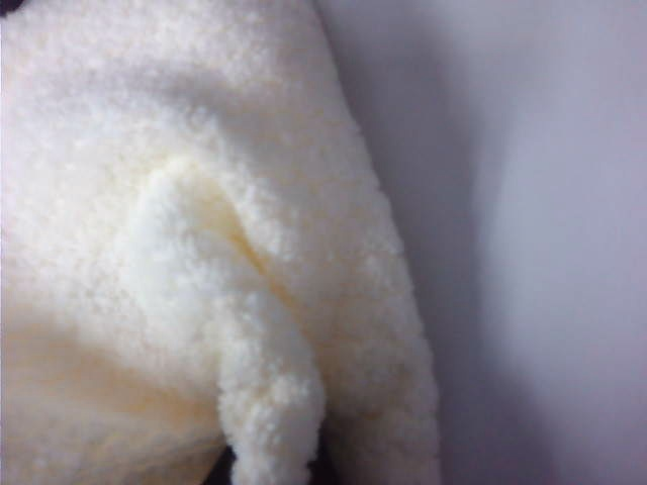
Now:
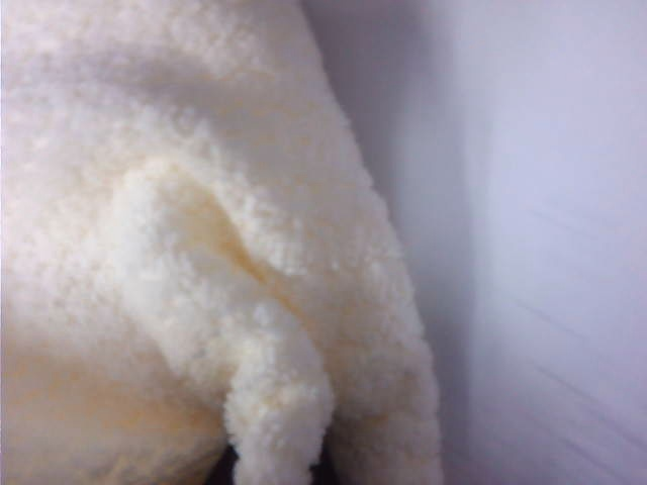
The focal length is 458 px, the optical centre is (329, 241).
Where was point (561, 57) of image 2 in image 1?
out of view
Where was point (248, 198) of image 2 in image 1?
moved
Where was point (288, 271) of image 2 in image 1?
moved
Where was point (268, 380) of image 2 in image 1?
moved
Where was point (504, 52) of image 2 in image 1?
out of view
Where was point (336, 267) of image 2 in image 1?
moved
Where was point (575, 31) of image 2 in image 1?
out of view
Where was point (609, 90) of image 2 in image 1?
out of view
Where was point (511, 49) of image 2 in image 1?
out of view
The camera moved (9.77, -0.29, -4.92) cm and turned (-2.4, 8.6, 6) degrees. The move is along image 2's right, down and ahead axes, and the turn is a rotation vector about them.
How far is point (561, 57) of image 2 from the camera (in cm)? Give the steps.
Match in image 1: out of view, so can't triangulate
Depth: about 10.1 cm
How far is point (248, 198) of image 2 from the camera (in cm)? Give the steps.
Match in image 1: it moved, so can't triangulate
Depth: about 9.7 cm
